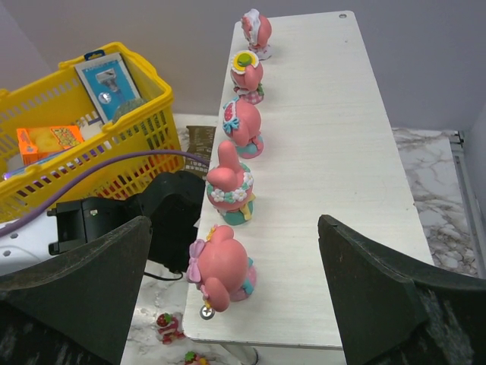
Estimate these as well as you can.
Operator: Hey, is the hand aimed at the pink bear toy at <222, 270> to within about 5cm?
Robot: No
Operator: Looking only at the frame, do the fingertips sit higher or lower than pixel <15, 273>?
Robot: Higher
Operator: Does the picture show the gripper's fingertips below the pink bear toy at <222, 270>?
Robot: No
